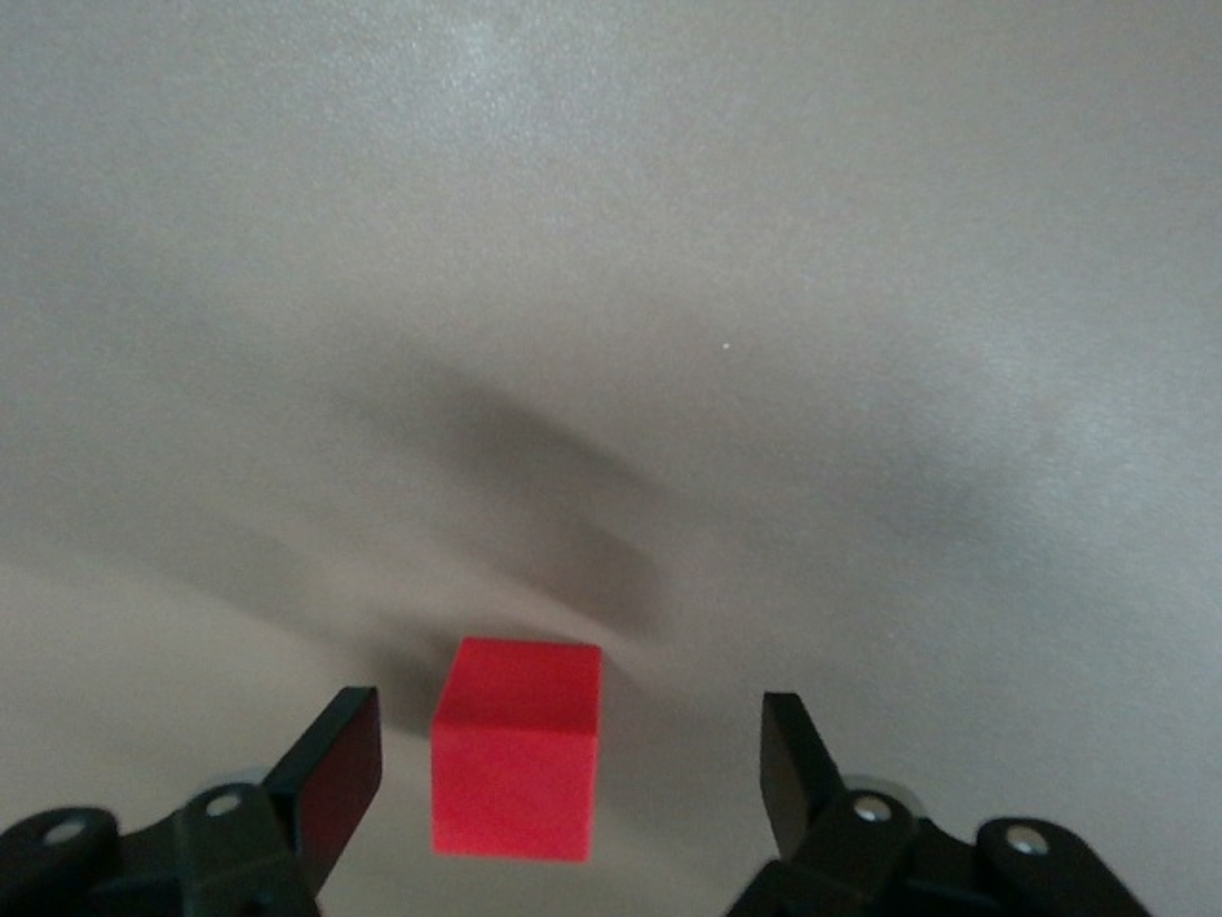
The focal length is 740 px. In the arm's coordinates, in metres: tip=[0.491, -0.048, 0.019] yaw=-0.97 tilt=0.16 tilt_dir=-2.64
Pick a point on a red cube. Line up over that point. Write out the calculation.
Red cube: at (514, 774)
Spot straight below the gripper: (570, 746)
Gap right in the image ≈ -0.011 m
Gap up in the image ≈ 0.004 m
Image right, in the arm's axes = (cos(yaw), sin(yaw)) = (cos(-0.97), sin(-0.97)) = (0.565, -0.825)
Image up, in the arm's axes = (-sin(yaw), cos(yaw)) = (0.825, 0.565)
Move = gap right × image right + gap up × image up = -0.011 × (0.565, -0.825) + 0.004 × (0.825, 0.565) = (-0.003, 0.011) m
New position = tip + move = (0.491, -0.048) + (-0.003, 0.011) = (0.488, -0.037) m
Distance to move = √((-0.003)² + 0.011²) = 0.011 m
Lined up before moving (within 0.02 m)? 0.011 < 0.02, so yes
